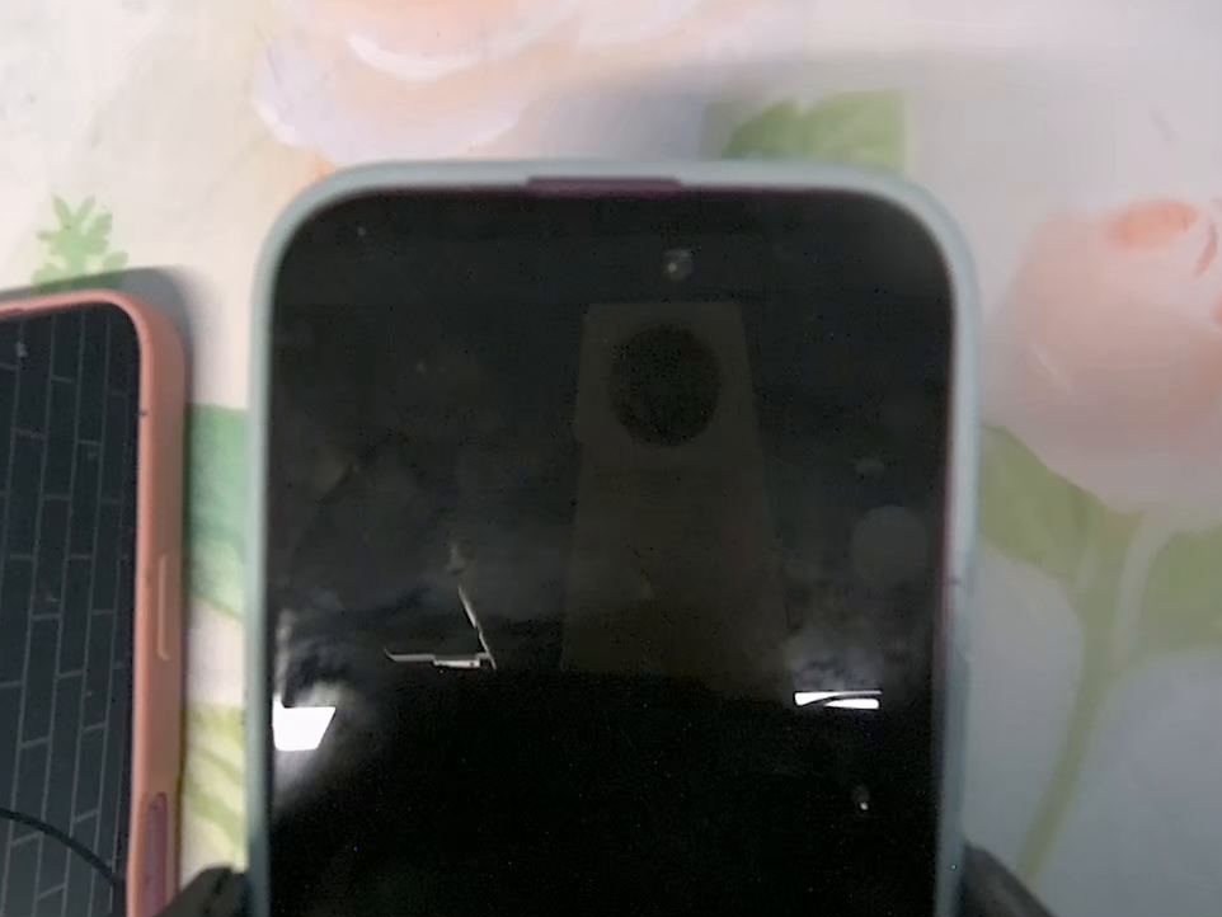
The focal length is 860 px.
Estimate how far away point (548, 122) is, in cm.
16.7
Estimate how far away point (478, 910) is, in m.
0.08
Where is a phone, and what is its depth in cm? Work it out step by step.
Pixel: (605, 652)
Endpoints: (249, 650), (962, 650)
Span in pixels = 962 - 249 = 713 px
Real span ≈ 6.9 cm
Distance = focal length × real span / span in pixels = 860 × 6.9 / 713 = 8.3 cm
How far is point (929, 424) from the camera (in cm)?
8.0
